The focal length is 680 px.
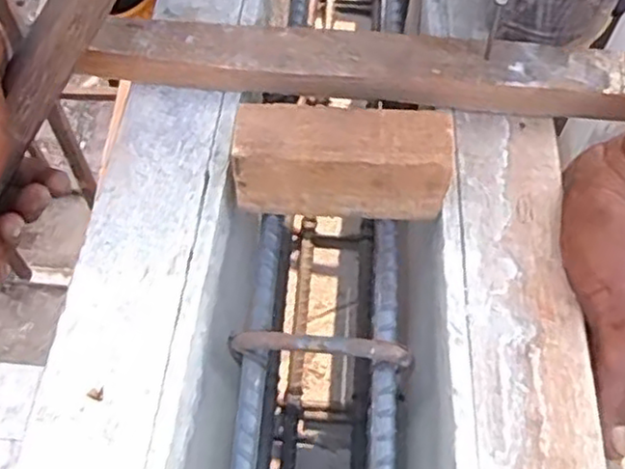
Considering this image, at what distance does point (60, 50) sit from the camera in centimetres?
32.9

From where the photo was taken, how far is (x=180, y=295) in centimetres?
31.7

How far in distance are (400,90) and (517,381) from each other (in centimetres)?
15.3

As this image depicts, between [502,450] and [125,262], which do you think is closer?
[502,450]

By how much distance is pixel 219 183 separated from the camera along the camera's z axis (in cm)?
34.5

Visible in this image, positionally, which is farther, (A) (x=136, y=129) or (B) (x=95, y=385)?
(A) (x=136, y=129)

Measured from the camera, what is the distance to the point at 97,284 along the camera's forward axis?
0.318 metres

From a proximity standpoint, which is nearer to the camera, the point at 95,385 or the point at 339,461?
the point at 95,385

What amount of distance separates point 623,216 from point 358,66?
0.145 m

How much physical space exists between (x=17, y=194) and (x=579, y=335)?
0.273m

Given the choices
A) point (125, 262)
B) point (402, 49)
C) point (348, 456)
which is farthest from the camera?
point (348, 456)

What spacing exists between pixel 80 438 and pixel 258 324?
0.094 metres

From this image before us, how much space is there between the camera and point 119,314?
311 mm

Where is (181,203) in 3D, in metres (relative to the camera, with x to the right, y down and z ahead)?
(-0.067, -0.016, 0.340)

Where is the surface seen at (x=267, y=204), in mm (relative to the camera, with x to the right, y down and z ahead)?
(-24, -16, 346)

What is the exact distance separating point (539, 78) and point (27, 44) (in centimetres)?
25.7

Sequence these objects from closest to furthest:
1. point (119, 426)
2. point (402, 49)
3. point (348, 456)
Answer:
1. point (119, 426)
2. point (402, 49)
3. point (348, 456)

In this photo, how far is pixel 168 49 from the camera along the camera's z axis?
36.5 centimetres

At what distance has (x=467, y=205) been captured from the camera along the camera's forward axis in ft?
1.129

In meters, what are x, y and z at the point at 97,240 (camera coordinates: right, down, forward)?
(-0.106, 0.003, 0.329)

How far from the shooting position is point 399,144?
31.5 cm

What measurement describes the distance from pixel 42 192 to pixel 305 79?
0.484 ft

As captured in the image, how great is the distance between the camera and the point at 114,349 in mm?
302
